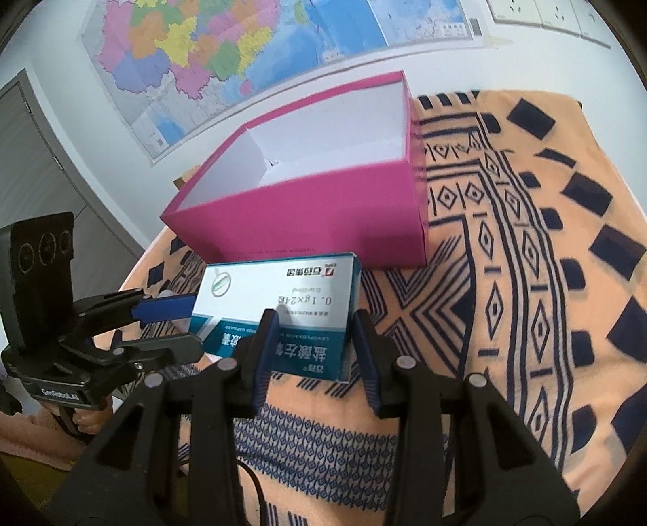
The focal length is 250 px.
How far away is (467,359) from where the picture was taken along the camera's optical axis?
5.15 inches

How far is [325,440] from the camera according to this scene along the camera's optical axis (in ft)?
0.441

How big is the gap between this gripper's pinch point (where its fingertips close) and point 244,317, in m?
0.044

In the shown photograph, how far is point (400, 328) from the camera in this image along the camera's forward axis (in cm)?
17.0

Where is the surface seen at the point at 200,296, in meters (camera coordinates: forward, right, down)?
(0.164, -0.082, 0.031)

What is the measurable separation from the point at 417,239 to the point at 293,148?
32.0cm

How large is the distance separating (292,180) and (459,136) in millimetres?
281

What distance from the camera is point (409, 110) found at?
163mm

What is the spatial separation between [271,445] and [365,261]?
17.0 centimetres

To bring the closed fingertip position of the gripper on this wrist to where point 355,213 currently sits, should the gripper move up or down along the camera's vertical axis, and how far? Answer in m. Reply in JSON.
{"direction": "up", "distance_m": 0.065}

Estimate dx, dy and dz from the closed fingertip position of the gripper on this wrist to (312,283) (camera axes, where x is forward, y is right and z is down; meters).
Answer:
(0.001, -0.002, -0.021)

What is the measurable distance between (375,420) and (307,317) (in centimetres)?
8.8

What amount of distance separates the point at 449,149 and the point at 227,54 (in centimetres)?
42.4

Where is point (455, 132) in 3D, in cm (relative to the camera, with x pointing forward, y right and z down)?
(28.5, 20.5, -17.5)

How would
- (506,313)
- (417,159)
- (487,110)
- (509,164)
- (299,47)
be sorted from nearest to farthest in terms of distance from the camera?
(506,313) < (417,159) < (509,164) < (487,110) < (299,47)

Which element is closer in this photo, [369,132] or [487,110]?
[487,110]

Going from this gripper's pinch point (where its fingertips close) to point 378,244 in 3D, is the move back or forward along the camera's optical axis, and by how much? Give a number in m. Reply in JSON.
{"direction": "forward", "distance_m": 0.060}

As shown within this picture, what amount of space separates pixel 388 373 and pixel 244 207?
171 millimetres

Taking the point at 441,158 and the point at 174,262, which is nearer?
the point at 441,158

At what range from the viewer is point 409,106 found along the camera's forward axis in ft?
0.552

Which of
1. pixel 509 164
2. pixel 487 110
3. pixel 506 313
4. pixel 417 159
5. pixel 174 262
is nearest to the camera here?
pixel 506 313

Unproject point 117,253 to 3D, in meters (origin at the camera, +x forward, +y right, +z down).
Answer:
(1.144, -1.163, -0.003)

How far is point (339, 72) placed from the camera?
12.71 inches

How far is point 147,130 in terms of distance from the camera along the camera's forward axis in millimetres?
567

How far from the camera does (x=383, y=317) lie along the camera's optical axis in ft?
0.602

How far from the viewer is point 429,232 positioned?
217 mm

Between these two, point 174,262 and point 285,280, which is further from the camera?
point 174,262
